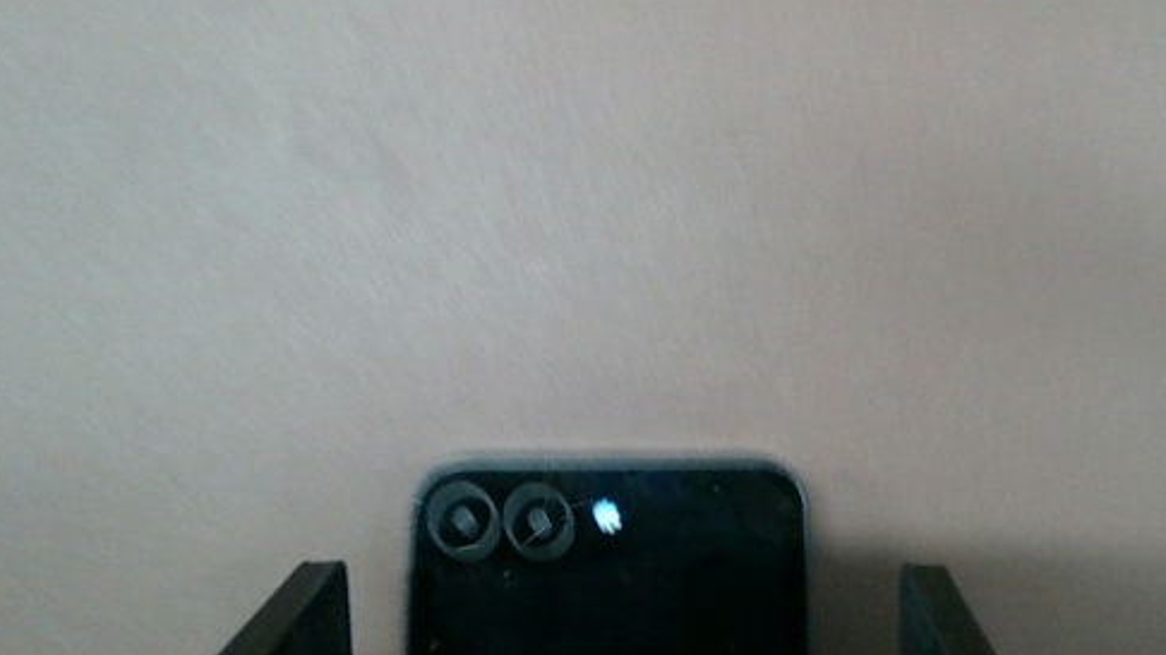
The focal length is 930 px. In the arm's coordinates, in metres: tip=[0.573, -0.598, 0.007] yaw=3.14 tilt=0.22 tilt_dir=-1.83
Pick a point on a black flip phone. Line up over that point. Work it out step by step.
Black flip phone: at (608, 632)
Where the gripper would land: (626, 576)
Offset right in the picture ≈ -0.004 m
Offset up in the picture ≈ -0.009 m
Picture right, in the arm's axes = (cos(yaw), sin(yaw)) = (cos(3.14), sin(3.14)) = (-1.000, 0.002)
Picture up, in the arm's axes = (-sin(yaw), cos(yaw)) = (-0.002, -1.000)
Move = offset right · picture right + offset up · picture up = -0.004 · (-1.000, 0.002) + (-0.009) · (-0.002, -1.000) = (0.004, 0.009) m
Target = tip + move = (0.573, -0.598) + (0.004, 0.009) = (0.577, -0.589) m
Distance to move = √(0.004² + 0.009²) = 0.010 m
Lined up already (within 0.02 m)? 0.010 < 0.02, so yes
